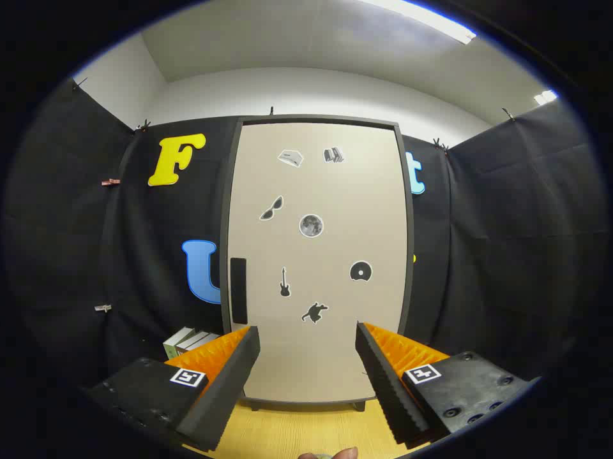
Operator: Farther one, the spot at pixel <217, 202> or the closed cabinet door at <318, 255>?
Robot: spot at pixel <217, 202>
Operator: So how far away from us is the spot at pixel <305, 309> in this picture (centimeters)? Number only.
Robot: 35.2
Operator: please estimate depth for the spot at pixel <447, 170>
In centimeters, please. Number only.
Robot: 94.3
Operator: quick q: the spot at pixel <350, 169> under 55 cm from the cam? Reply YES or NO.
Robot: YES
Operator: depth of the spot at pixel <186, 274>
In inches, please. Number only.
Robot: 28.8
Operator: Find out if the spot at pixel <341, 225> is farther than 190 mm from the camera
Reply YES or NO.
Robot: YES
